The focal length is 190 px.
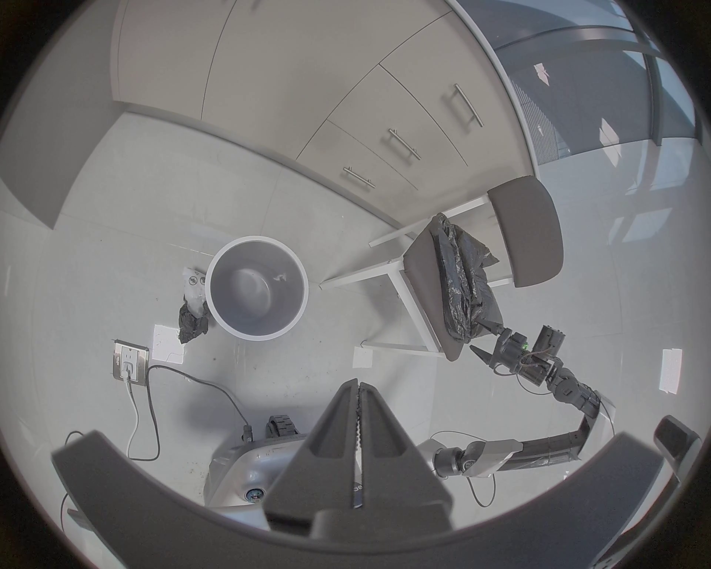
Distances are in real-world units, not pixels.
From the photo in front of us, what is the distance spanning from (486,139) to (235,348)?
1.014 metres

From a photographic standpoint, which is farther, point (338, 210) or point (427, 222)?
point (338, 210)

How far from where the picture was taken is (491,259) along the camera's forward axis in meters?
0.616

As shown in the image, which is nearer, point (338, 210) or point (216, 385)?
point (216, 385)

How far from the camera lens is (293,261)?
1.445 feet

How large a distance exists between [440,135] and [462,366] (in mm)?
1288

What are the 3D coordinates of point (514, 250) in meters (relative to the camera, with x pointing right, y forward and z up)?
(0.551, 0.545, 0.122)

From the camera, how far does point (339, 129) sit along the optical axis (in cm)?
48.0

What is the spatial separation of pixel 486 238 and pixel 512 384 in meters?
0.896

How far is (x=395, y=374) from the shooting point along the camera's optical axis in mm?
996

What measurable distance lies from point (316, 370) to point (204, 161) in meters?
0.885

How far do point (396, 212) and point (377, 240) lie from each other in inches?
6.75

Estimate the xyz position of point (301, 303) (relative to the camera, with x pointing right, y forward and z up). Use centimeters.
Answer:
(-12.9, 44.0, -4.4)

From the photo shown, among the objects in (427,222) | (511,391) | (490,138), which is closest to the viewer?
(490,138)

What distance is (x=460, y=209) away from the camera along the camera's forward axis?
589 millimetres

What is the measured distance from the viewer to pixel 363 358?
34.00 inches

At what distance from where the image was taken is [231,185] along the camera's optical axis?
21.93 inches

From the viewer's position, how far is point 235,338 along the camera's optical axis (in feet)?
1.756

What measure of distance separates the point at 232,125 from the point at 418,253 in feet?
2.287

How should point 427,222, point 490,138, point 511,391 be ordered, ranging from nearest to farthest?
point 490,138
point 427,222
point 511,391

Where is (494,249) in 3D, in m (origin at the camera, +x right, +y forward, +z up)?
(0.932, 1.103, 0.243)

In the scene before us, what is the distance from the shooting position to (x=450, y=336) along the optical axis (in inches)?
19.29

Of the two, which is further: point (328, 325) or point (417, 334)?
point (417, 334)
